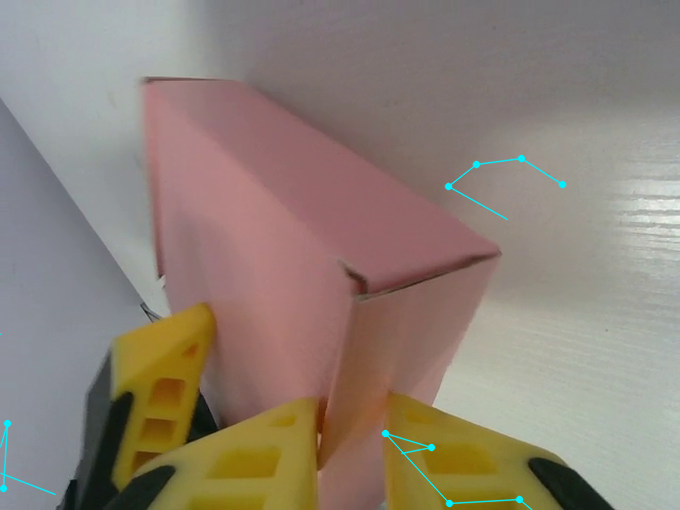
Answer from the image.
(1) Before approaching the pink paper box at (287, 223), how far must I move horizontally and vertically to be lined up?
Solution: left: 1.2cm; up: 4.2cm
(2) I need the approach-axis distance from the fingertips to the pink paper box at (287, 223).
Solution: 1.1cm
